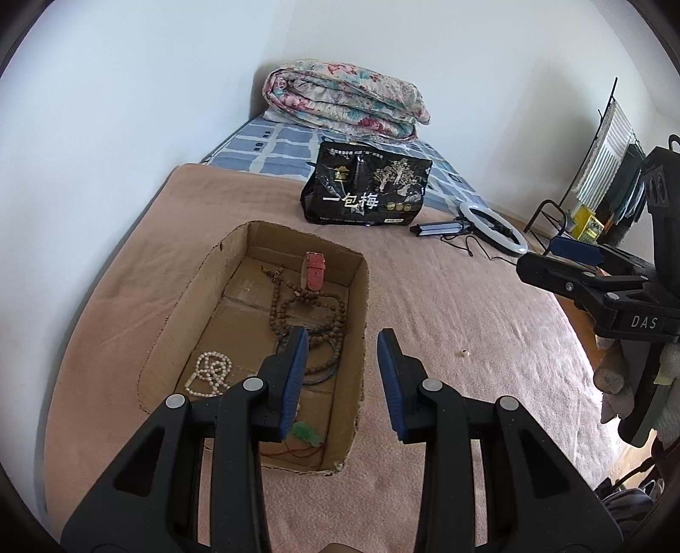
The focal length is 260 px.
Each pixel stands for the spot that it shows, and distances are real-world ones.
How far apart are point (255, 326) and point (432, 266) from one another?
1.098 ft

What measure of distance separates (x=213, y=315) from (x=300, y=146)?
2.277 ft

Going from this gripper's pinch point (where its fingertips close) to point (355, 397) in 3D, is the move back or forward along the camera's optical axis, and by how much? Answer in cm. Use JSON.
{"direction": "forward", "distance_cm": 7.1}

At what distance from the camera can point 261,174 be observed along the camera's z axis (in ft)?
1.90

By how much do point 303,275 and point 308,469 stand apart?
0.737 feet

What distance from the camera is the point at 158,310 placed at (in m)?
0.25

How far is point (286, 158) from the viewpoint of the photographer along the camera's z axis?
0.69m

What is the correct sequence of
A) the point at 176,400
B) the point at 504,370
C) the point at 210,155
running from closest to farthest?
the point at 176,400, the point at 504,370, the point at 210,155

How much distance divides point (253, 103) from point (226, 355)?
3.536 ft

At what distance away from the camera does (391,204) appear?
19.41 inches

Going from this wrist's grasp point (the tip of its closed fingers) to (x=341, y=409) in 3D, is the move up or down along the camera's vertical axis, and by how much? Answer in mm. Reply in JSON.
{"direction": "down", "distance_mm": 94}

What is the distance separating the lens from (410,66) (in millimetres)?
1196

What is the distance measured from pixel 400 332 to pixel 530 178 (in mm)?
2180

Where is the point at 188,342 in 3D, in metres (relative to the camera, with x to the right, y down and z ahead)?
(-0.154, 0.076, 0.225)

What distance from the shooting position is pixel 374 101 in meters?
0.96

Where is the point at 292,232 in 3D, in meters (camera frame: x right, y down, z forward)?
(-0.061, -0.045, 0.329)

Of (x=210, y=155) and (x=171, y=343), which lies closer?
(x=171, y=343)

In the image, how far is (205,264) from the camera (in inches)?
9.90

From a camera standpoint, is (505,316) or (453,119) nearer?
(505,316)

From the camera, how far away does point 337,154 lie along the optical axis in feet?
1.32

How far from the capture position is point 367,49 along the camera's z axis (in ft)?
3.70

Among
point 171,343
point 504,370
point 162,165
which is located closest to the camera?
point 171,343

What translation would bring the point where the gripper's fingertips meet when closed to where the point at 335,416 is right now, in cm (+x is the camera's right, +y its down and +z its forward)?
(-0.5, 10.5, 8.8)

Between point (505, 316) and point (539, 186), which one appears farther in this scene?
point (539, 186)

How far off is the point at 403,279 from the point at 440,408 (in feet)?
1.18

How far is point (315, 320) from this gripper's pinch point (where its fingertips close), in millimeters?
183

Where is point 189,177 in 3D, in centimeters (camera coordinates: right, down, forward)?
(-31.0, -18.5, 44.9)
